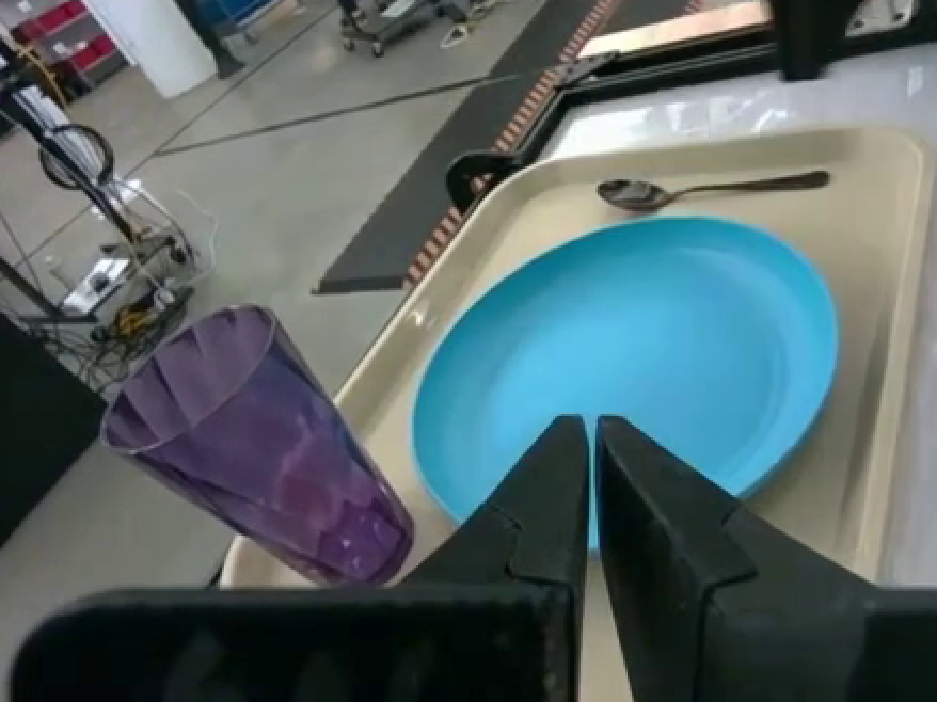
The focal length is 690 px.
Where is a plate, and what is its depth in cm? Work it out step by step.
Position in the image: (660, 325)
Edge pixels: (424, 381), (836, 343)
Size in the image = √((836 - 424)² + (381 - 343)²) = 414 px
True size ≈ 24.9 cm
Distance = focal length · true size / size in the image = 690 · 24.9 / 414 = 41.5 cm
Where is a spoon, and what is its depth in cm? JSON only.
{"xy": [632, 193], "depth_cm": 54.6}
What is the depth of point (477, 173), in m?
0.688
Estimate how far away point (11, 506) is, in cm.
232.5
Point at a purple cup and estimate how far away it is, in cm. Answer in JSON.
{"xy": [225, 421], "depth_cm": 30.0}
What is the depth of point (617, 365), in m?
0.443
